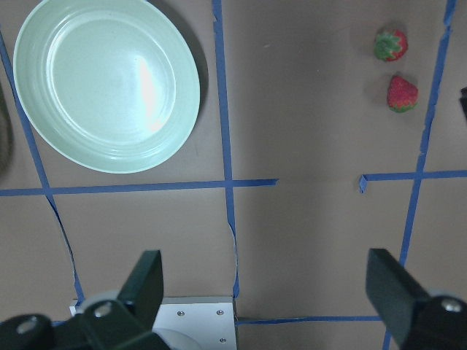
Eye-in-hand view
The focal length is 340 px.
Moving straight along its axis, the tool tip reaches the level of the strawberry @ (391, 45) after 20.9 cm.
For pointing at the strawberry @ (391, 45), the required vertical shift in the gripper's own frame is up.
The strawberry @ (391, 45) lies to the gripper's right.
